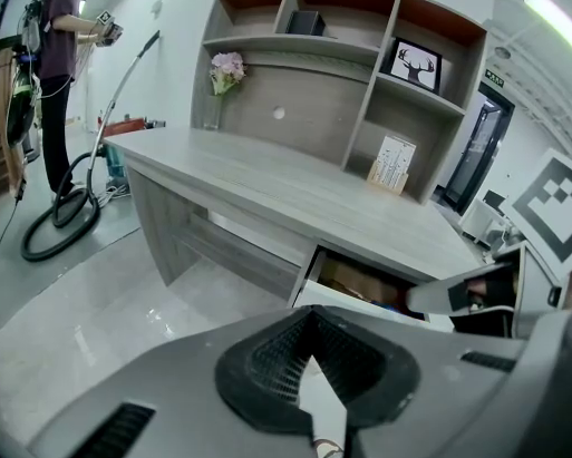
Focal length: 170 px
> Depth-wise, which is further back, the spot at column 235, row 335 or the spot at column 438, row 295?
spot at column 438, row 295
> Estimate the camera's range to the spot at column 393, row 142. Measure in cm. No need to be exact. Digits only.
36
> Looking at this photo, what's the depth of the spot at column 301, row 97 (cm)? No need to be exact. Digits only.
49
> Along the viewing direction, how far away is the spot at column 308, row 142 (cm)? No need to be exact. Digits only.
55
